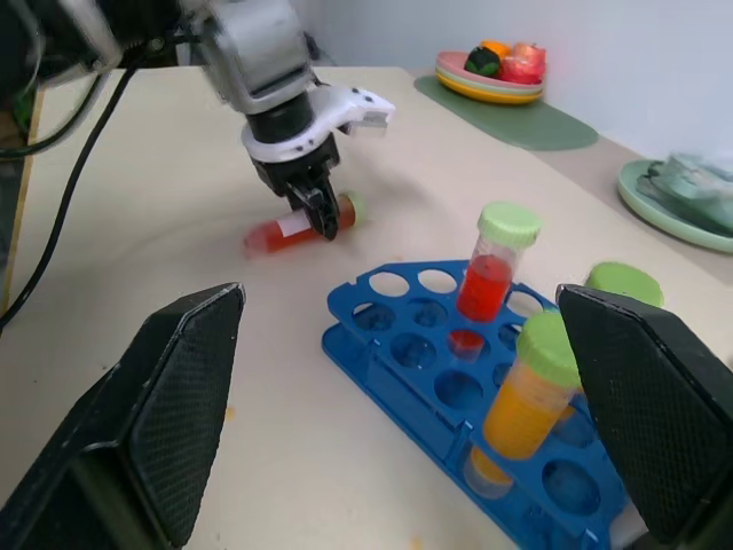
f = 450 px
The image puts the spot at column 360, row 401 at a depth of 0.293 metres.
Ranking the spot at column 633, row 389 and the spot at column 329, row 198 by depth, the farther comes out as the spot at column 329, row 198.
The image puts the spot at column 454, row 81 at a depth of 0.748 metres.
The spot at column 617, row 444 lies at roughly 0.078 metres from the camera.
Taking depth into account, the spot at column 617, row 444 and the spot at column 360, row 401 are 0.227 metres apart.
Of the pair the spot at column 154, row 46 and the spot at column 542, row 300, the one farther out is the spot at column 542, row 300.
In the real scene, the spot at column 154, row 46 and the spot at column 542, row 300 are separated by 0.304 metres, point to point.
